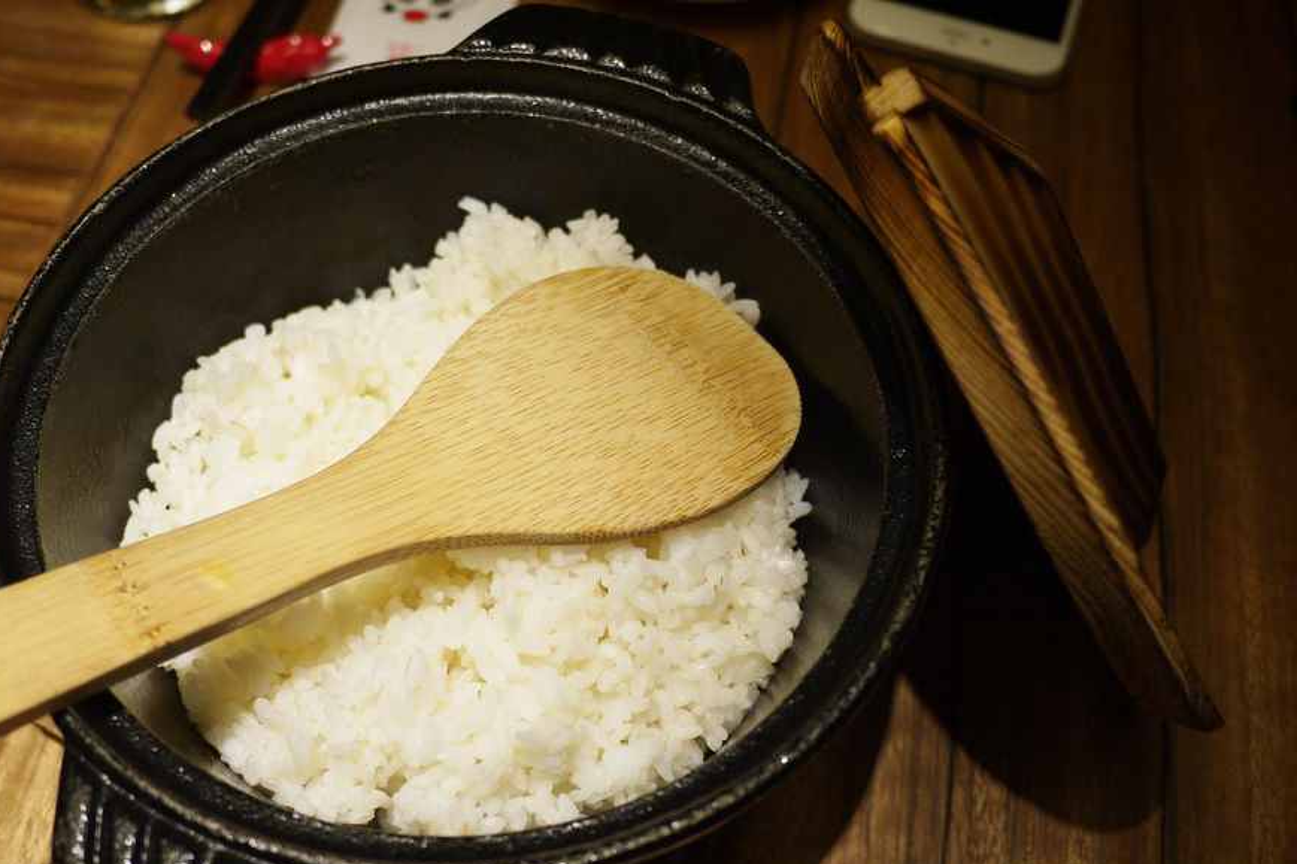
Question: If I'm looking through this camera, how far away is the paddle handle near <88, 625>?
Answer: About 25.9 cm from the camera.

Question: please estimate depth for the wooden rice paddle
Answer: The wooden rice paddle sits about 29.6 cm away.

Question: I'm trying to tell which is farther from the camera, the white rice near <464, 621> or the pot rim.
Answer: The white rice is more distant.

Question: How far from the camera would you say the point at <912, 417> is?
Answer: Depth: 28.8 cm.

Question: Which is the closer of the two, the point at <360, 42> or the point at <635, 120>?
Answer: The point at <635, 120>, I think.

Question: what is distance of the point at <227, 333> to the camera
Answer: About 35.8 cm.

